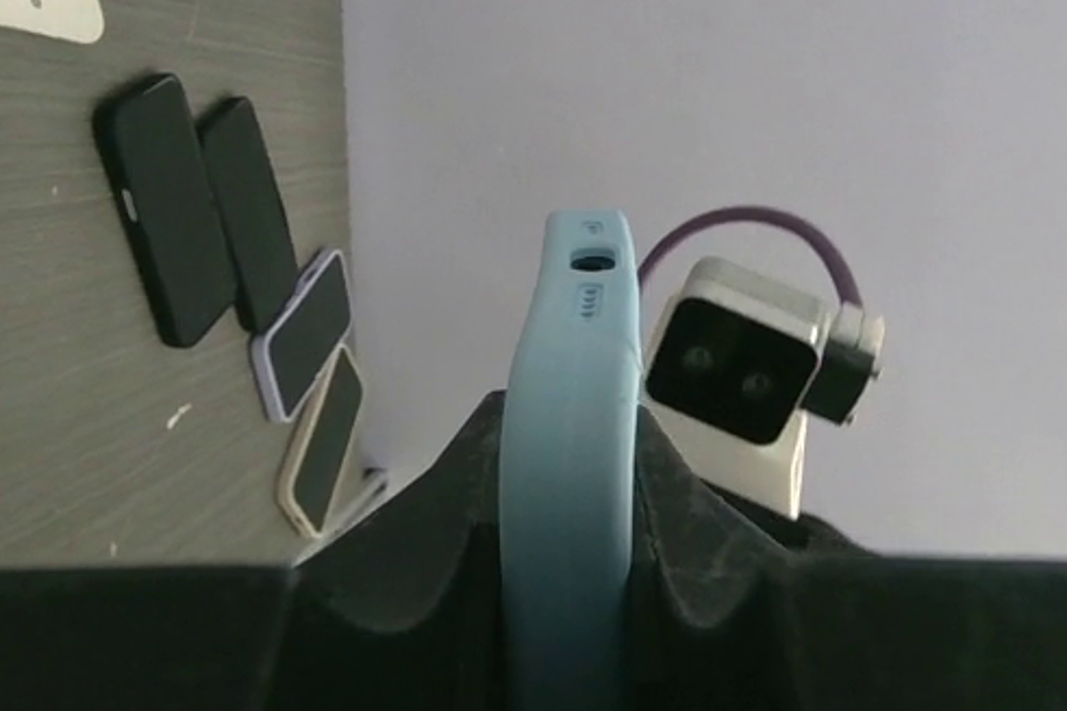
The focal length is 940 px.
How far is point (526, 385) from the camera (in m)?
0.101
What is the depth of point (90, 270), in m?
0.485
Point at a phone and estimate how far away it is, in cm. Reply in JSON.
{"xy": [292, 351], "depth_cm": 69.1}
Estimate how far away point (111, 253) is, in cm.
50.0
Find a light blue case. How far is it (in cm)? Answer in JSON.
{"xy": [574, 381], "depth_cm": 10.1}
